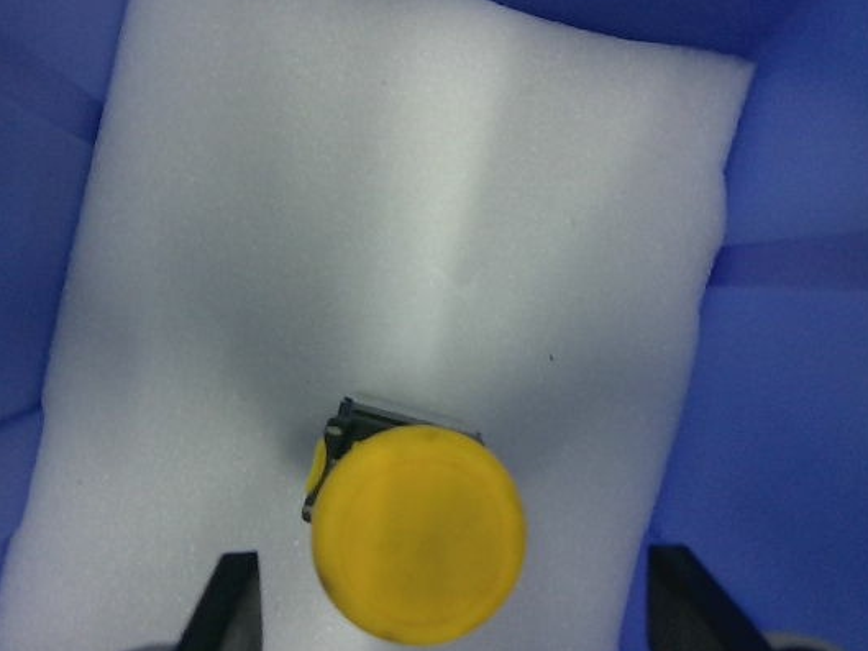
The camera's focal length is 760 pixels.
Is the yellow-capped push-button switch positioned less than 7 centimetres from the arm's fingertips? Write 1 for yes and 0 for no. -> 1
